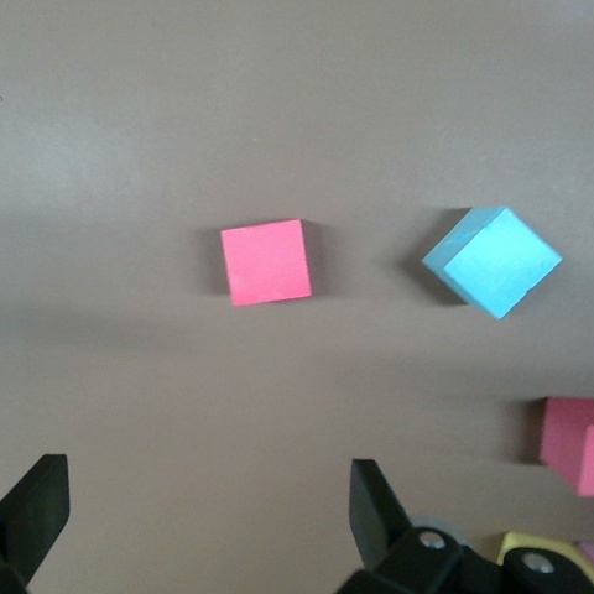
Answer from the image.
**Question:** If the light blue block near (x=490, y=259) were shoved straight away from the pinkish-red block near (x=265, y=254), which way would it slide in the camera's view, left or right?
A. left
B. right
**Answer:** B. right

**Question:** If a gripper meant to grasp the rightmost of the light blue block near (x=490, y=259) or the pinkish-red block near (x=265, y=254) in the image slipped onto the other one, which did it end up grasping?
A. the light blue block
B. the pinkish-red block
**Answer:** B. the pinkish-red block

